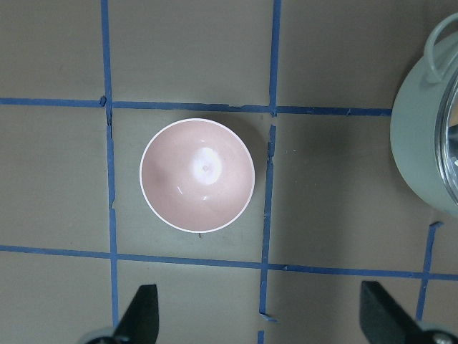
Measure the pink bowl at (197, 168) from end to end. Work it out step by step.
Real size ≈ 14.9 cm
Endpoints: (139, 175), (254, 175)
Apparent size = 254 − 139 = 115 px
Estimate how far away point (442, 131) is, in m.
0.337
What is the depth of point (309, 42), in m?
0.448
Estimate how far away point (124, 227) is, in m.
0.520
